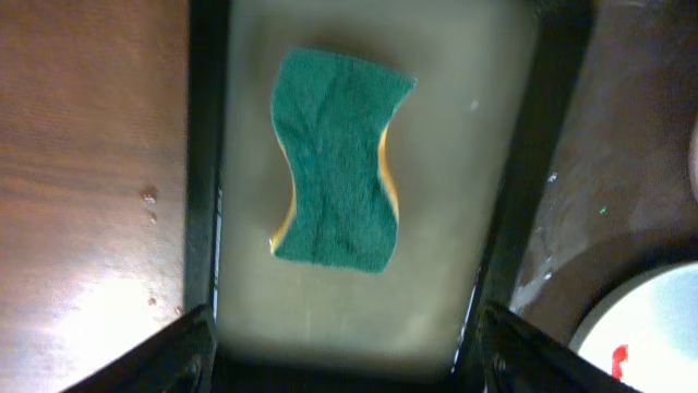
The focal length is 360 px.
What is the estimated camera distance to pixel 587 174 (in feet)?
0.74

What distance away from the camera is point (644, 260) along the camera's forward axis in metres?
0.24

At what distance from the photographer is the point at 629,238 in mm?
236

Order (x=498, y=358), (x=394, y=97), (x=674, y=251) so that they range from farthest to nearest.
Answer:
(x=674, y=251) → (x=394, y=97) → (x=498, y=358)

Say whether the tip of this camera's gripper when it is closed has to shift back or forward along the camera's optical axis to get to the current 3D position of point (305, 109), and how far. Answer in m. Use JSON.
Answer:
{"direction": "forward", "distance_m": 0.090}

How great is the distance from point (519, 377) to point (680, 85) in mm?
238

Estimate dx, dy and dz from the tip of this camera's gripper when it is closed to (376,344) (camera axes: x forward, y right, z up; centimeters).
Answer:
(15.9, 2.0, -7.2)

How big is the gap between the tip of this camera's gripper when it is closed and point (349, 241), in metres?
0.11

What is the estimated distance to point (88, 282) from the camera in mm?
243

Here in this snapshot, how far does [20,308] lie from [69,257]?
5.7cm

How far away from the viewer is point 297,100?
184 millimetres

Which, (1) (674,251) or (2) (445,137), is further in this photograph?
(1) (674,251)

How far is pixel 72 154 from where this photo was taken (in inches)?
8.74

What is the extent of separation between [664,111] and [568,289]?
128mm

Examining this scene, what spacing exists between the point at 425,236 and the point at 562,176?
95 mm

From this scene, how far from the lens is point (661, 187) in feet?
0.75

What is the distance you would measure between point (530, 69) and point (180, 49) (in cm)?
20.6

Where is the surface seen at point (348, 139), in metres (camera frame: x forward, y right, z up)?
(0.190, -0.001, 0.031)

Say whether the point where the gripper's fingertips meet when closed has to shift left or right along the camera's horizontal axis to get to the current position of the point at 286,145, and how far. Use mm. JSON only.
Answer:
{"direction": "left", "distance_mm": 33}

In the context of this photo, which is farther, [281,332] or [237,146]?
[281,332]

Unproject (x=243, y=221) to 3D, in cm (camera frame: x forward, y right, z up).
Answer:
(22.9, -6.9, -1.5)

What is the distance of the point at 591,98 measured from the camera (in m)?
0.21

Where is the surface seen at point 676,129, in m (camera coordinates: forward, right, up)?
(0.219, 0.204, 0.042)

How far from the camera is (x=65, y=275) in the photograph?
0.24 meters

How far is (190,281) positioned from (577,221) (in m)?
0.26

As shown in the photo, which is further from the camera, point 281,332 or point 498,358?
point 281,332

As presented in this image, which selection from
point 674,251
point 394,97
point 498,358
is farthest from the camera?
point 674,251
